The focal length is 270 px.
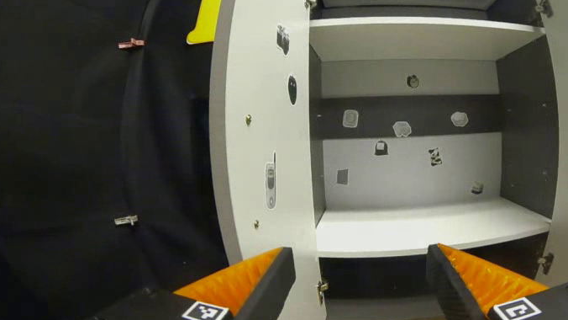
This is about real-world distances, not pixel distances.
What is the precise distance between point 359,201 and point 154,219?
0.764 m

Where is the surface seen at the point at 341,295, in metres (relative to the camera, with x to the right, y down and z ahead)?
(0.109, 0.365, 0.553)

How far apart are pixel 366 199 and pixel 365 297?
305mm

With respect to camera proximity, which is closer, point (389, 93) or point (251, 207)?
point (251, 207)

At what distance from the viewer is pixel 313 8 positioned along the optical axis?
0.462 meters

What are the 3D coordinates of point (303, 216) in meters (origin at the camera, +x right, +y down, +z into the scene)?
(0.026, 0.096, 0.394)

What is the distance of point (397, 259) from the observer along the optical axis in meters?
0.665

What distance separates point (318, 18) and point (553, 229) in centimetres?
74.2

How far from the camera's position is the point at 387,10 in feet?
1.938

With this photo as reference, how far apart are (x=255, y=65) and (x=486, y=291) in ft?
0.822

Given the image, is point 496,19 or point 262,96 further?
point 496,19

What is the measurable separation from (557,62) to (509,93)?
240mm

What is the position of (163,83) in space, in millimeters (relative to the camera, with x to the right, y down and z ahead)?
(-458, -287, 884)

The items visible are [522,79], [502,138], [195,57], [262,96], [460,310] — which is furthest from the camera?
[195,57]

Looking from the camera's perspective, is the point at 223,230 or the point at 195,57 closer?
the point at 223,230

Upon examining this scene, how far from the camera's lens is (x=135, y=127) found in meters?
0.901

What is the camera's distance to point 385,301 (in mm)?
494

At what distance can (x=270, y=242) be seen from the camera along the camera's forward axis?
26.5cm

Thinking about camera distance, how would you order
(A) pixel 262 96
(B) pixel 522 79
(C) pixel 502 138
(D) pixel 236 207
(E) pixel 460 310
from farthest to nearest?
1. (C) pixel 502 138
2. (B) pixel 522 79
3. (A) pixel 262 96
4. (D) pixel 236 207
5. (E) pixel 460 310

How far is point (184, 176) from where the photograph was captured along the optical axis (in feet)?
3.008

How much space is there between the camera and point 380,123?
0.668 m

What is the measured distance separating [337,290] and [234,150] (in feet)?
1.770

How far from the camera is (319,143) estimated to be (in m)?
0.668
